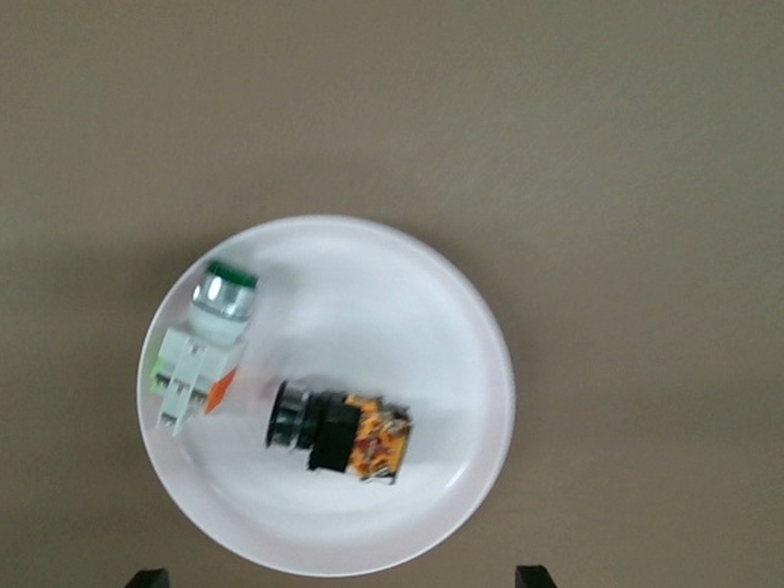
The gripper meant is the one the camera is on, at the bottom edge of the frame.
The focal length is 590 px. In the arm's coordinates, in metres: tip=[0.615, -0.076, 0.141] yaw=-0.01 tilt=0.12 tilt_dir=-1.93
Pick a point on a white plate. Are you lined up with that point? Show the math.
White plate: pixel (363, 310)
Going straight down, the gripper lands at: (365, 435)
Offset right in the picture ≈ -0.002 m
Offset up in the picture ≈ 0.055 m
Picture right, in the arm's axes = (cos(yaw), sin(yaw)) = (cos(-0.01), sin(-0.01)) = (1.000, -0.010)
Picture up, in the arm's axes = (-sin(yaw), cos(yaw)) = (0.010, 1.000)
Move = offset right × picture right + offset up × picture up = -0.002 × (1.000, -0.010) + 0.055 × (0.010, 1.000) = (-0.001, 0.055) m
Goal = tip + move = (0.615, -0.076) + (-0.001, 0.055) = (0.614, -0.021) m
Length of the move = √((-0.001)² + 0.055²) = 0.055 m
Lined up (within 0.02 m)? 0.055 ≥ 0.02, so no
